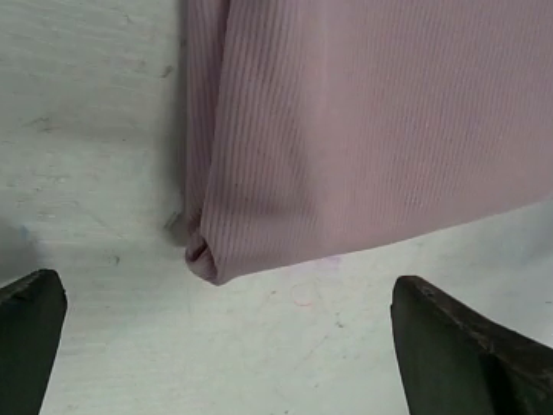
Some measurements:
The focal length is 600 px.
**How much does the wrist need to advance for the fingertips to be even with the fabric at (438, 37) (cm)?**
7.3

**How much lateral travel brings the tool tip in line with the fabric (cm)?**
right 6.2

